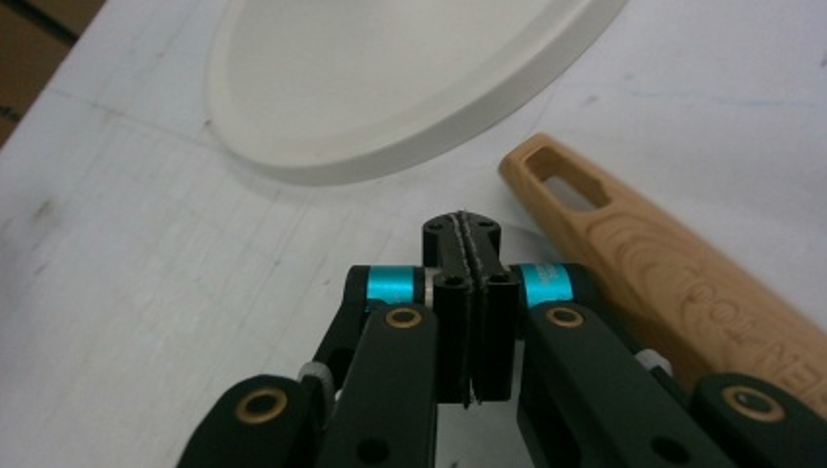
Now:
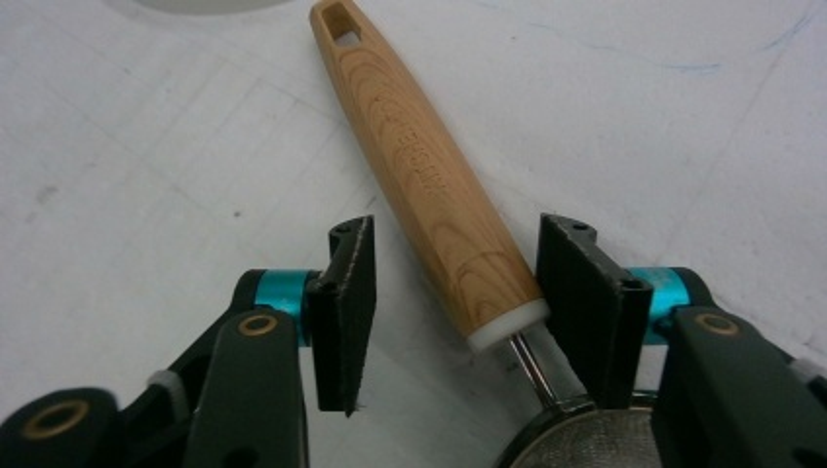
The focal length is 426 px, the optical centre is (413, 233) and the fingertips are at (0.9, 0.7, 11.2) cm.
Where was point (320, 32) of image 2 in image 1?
[528, 189]
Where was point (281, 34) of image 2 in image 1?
[454, 192]
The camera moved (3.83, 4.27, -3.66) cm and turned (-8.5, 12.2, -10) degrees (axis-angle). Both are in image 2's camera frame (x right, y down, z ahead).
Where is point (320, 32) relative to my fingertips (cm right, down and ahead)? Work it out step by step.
Match in image 1: (528, 189)
Lens distortion: small
Without the rotation = (528, 189) rotated by (8.5, -12.2, 10) degrees = (448, 139)
Disparity in x = 448 - 320 = 128 px
Pixels from centre = 448 - 413 = 35 px
Depth = (focal length * move right - pixels from centre * move ahead) / disparity = (426 * 3.83 - 35 * (-3.66)) / 128 = (1631.58 - (-128.1)) / 128 = 1759.68 / 128 = 13.7 cm
Right of the camera = (x - centre x) * depth / focal length = (320 - 413) * 13.7 / 426 = -3.0 cm
Down from the camera = (y - centre y) * depth / focal length = (32 - 233) * 13.7 / 426 = -6.5 cm
From the fingertips = (right, down, depth) - fingertips = (-3.0, -6.5, 13.7) - (0.9, 0.7, 11.2) = (-3.9, -7.2, 2.5) cm
Between the fingers? no
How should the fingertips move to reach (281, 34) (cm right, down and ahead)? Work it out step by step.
Match in image 1: (454, 192)
Lens distortion: small
Without the rotation = (454, 192) rotated by (8.5, -12.2, 10) degrees = (375, 127)
Disparity in x = 375 - 281 = 94 px
Pixels from centre = 375 - 413 = -38 px
Depth = (focal length * move right - pixels from centre * move ahead) / disparity = (426 * 3.83 - (-38) * (-3.66)) / 94 = (1631.58 - 139.08) / 94 = 1492.5 / 94 = 15.9 cm
Right of the camera = (x - centre x) * depth / focal length = (281 - 413) * 15.9 / 426 = -4.9 cm
Down from the camera = (y - centre y) * depth / focal length = (34 - 233) * 15.9 / 426 = -7.4 cm
From the fingertips = (right, down, depth) - fingertips = (-4.9, -7.4, 15.9) - (0.9, 0.7, 11.2) = (-5.8, -8.1, 4.7) cm
Between the fingers? no
